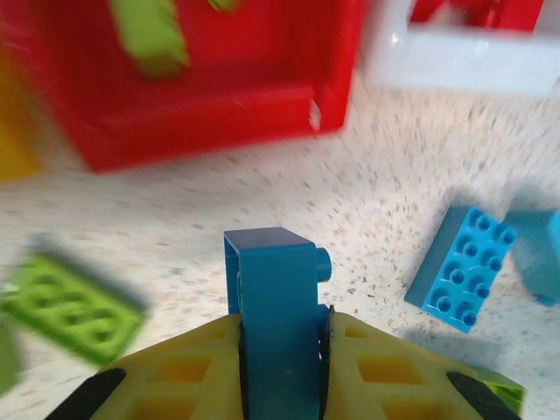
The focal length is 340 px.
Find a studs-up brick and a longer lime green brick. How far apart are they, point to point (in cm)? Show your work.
Studs-up brick: pixel (461, 264), depth ≈ 18.2 cm
Longer lime green brick: pixel (49, 297), depth ≈ 16.4 cm
Offset across the image ≈ 21.0 cm
Depth offset = 18.2 - 16.4 = 1.8 cm
Straight-line distance = sqrt(offset across the image^2 + depth offset^2) = sqrt(21.0^2 + 1.8^2) = 21.1 cm
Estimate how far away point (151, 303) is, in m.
0.179
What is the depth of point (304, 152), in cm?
19.2
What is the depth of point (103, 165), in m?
0.148
